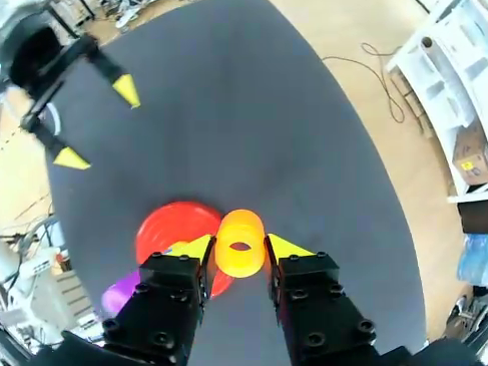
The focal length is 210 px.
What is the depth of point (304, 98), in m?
0.362
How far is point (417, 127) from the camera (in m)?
1.106
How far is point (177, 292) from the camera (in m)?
0.074
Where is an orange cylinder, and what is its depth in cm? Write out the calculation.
Pixel: (238, 242)
Edges: (215, 243), (263, 243)
Apparent span = 263 - 215 = 48 px
Physical span ≈ 2.8 cm
Depth = focal length × physical span / apparent span = 210 × 2.8 / 48 = 12.2 cm
